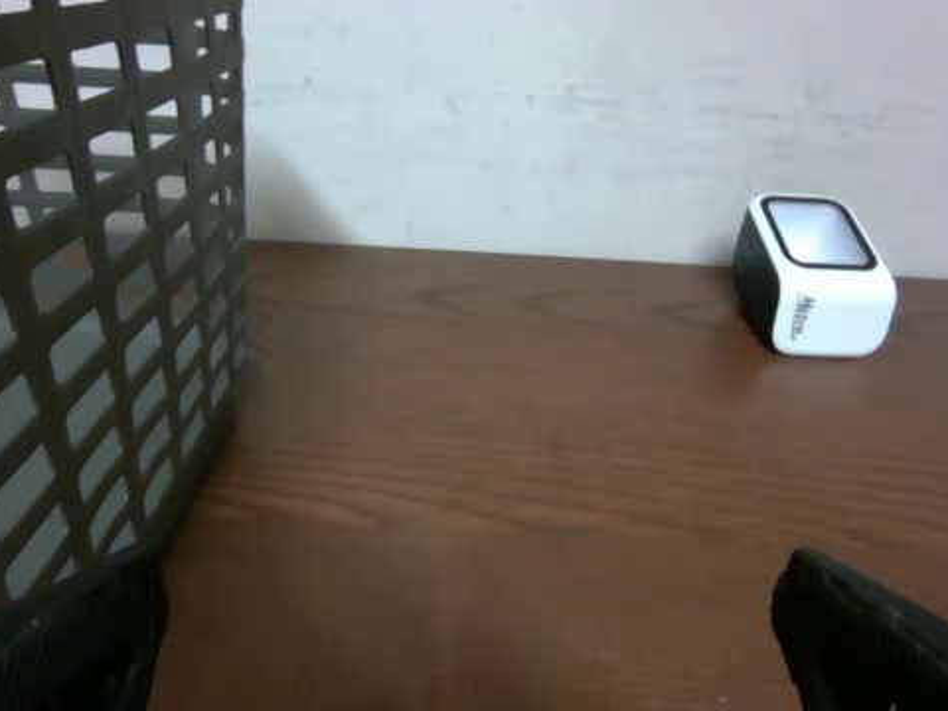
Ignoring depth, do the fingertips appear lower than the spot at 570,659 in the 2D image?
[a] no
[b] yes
a
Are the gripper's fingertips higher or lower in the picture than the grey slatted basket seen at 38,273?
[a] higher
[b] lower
b
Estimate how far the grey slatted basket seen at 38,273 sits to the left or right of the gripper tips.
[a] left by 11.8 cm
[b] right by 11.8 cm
a
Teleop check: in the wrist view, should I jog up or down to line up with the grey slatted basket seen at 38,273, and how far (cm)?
up by 1.5 cm
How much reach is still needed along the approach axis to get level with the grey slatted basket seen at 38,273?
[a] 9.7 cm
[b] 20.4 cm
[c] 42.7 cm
a
